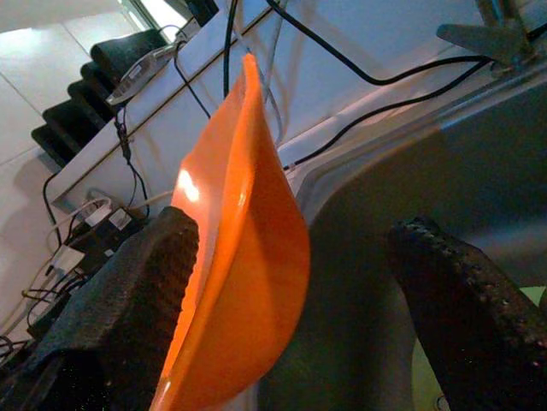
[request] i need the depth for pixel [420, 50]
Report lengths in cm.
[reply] Roughly 39.5 centimetres.
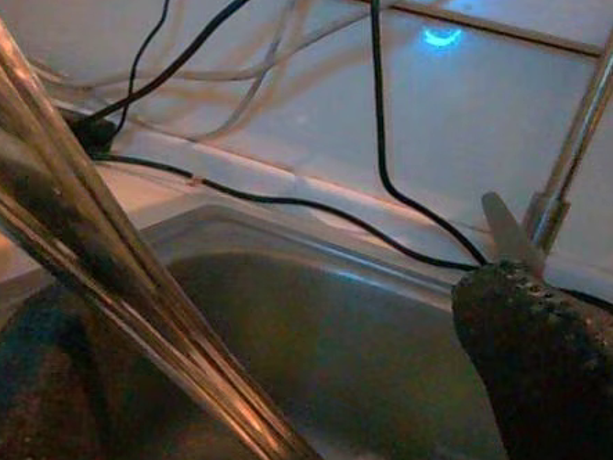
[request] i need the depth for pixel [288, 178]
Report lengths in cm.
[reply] Roughly 51.8 centimetres.
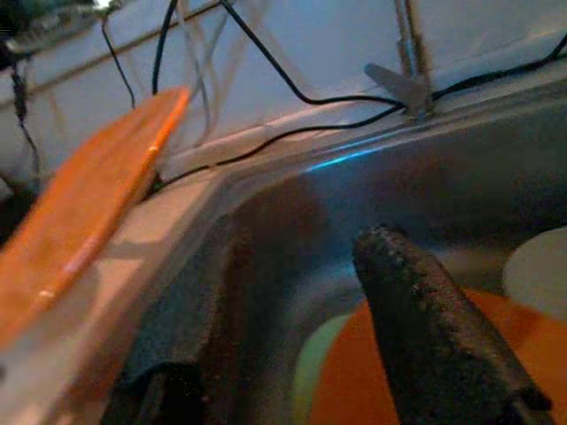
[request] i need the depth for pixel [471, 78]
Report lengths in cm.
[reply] Roughly 42.1 centimetres.
